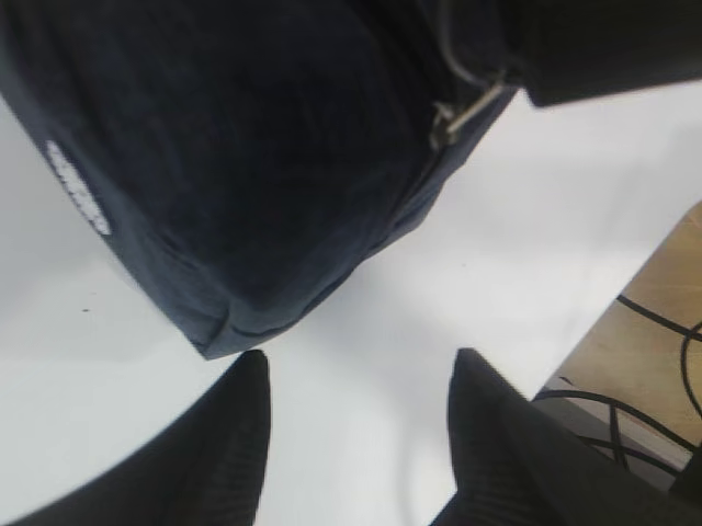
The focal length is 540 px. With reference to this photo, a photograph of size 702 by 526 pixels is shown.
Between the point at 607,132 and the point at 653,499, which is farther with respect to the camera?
the point at 607,132

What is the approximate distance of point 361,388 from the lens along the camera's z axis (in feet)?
0.90

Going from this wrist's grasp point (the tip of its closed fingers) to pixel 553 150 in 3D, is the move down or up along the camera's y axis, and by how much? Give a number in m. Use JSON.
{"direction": "up", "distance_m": 0.086}

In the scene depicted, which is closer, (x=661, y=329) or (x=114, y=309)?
(x=114, y=309)

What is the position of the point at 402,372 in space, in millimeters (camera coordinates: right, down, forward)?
(27, 66, 281)

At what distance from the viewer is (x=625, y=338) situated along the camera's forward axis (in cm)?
107.8

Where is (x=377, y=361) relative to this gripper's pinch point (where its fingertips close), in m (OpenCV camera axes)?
(0.012, 0.028, 0.158)

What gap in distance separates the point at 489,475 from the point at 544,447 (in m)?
0.02

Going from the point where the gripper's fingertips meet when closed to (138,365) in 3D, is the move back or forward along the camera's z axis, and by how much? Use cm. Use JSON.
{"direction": "forward", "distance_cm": 13.0}

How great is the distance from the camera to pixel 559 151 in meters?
0.31

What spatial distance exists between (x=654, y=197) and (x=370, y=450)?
22.6cm

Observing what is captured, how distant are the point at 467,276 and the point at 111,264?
18.0cm

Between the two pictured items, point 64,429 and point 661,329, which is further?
point 661,329

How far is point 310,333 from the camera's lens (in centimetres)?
27.1

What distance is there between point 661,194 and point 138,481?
344 mm

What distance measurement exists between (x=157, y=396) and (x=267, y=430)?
6.27 inches

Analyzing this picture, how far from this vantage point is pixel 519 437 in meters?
0.08

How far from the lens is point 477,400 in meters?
0.10

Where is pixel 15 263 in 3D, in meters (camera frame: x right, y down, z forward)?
(-0.149, 0.008, 0.242)

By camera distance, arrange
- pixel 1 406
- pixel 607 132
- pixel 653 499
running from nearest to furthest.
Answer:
1. pixel 653 499
2. pixel 1 406
3. pixel 607 132

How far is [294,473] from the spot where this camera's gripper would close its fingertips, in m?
0.17

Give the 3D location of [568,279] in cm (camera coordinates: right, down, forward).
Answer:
(12.5, 2.0, 31.1)

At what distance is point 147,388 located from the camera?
0.822 feet

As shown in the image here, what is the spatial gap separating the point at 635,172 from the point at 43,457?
0.35 m

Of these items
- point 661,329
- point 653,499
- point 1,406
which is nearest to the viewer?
point 653,499

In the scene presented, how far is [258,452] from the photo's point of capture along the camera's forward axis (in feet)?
0.34

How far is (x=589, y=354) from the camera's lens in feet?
3.46
